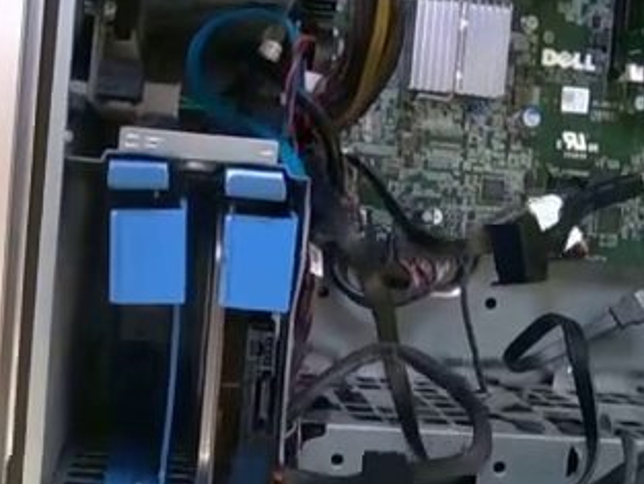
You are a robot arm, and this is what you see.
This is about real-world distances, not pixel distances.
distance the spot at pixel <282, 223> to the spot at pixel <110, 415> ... 16.6 cm
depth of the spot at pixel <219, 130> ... 28.5 cm
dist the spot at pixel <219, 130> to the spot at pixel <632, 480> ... 18.5 cm
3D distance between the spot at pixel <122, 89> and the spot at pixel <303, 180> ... 6.0 cm
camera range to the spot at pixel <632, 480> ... 28.3 cm
